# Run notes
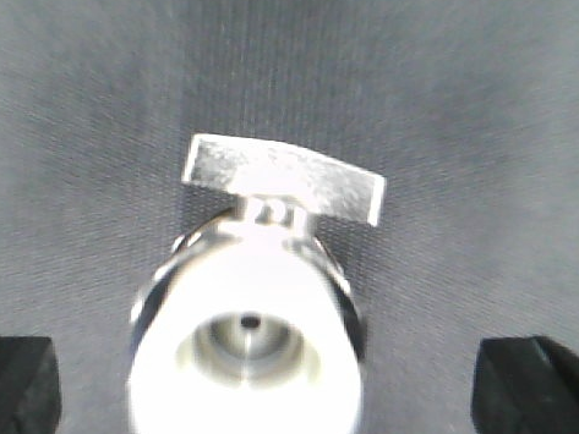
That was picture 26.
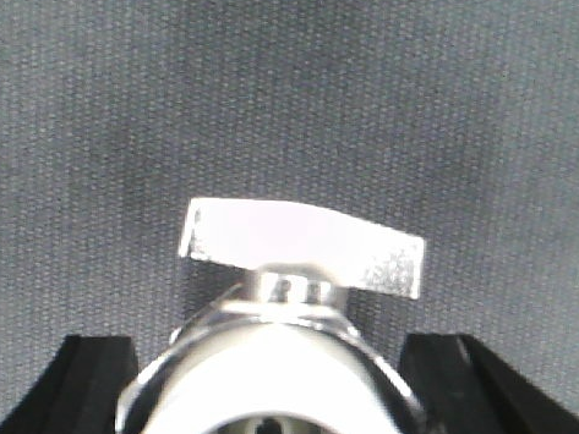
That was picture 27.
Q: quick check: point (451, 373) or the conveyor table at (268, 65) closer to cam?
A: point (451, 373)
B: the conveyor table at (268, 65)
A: A: point (451, 373)
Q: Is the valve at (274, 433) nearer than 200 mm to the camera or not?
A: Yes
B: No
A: A: Yes
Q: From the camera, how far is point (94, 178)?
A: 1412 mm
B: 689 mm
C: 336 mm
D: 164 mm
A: D: 164 mm
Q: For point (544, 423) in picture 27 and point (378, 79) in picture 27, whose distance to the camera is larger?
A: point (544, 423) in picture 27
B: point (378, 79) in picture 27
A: B: point (378, 79) in picture 27
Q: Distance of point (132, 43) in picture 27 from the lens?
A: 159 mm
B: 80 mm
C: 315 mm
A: A: 159 mm
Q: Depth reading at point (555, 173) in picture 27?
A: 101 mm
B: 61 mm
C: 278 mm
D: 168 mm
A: D: 168 mm
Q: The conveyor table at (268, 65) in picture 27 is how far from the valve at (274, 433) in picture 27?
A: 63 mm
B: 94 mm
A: B: 94 mm
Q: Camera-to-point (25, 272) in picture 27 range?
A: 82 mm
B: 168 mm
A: B: 168 mm
